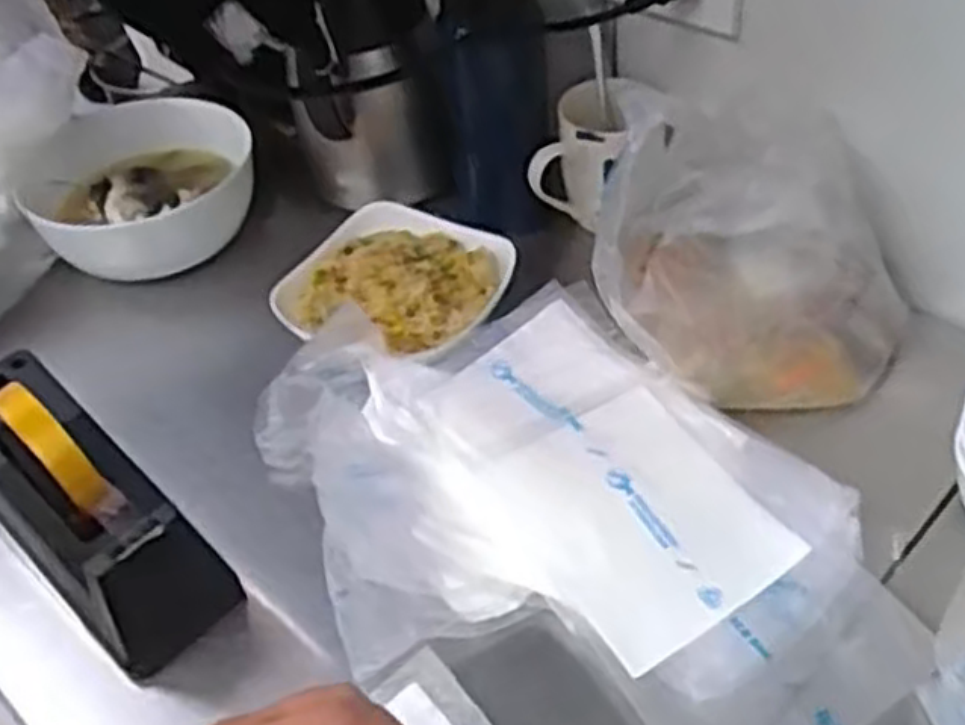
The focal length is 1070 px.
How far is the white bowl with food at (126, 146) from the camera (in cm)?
88.7
